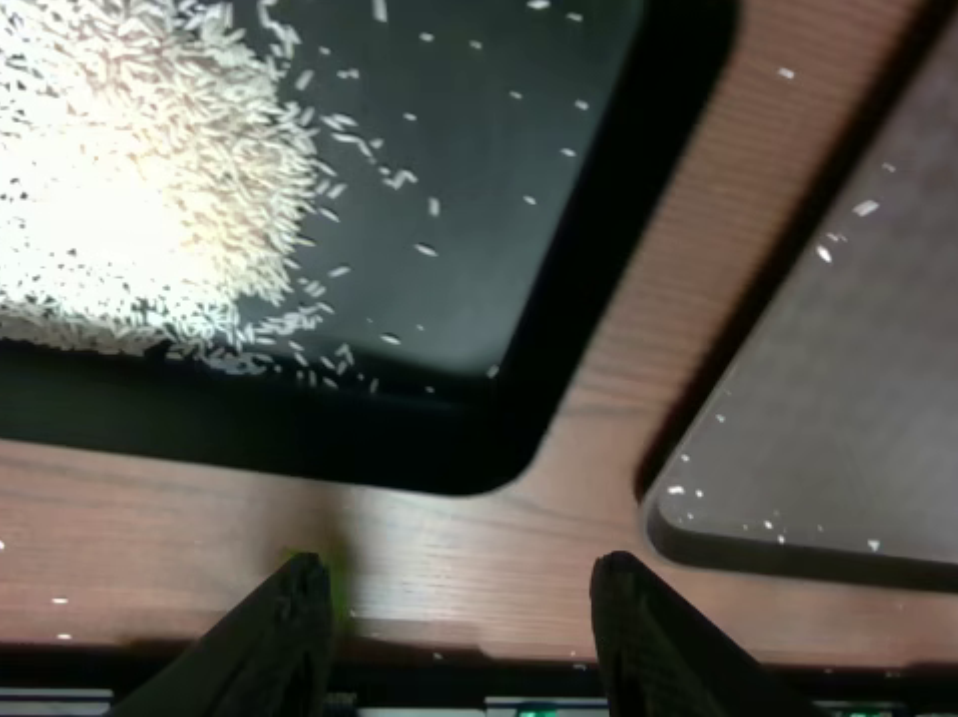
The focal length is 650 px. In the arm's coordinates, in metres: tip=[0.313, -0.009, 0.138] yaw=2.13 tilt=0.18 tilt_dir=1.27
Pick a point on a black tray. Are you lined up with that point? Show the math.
Black tray: pixel (494, 305)
Going straight down, the gripper lands at: (402, 217)
Error right in the image ≈ 0.031 m
Error up in the image ≈ -0.035 m
Image right, in the arm's axes = (cos(yaw), sin(yaw)) = (cos(2.13), sin(2.13)) = (-0.531, 0.848)
Image up, in the arm's axes = (-sin(yaw), cos(yaw)) = (-0.848, -0.531)
Move = error right * image right + error up * image up = 0.031 * (-0.531, 0.848) + (-0.035) * (-0.848, -0.531) = (0.013, 0.045) m
New position = tip + move = (0.313, -0.009) + (0.013, 0.045) = (0.326, 0.036) m
Distance to move = sqrt(0.013^2 + 0.045^2) = 0.047 m
Lined up (within 0.02 m)? 0.047 >= 0.02, so no
